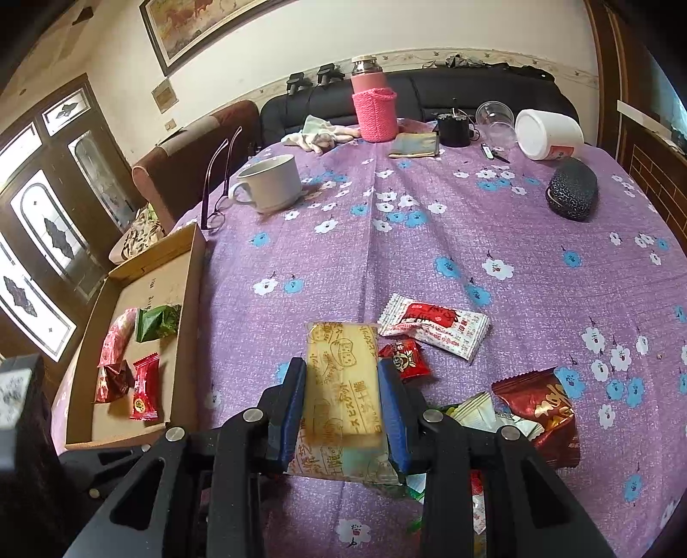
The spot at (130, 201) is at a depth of 2306 mm.
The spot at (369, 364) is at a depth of 122 mm.
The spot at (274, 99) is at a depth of 1308 mm.
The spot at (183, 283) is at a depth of 304 mm.
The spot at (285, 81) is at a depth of 1301 mm.
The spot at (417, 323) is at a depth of 170 mm.
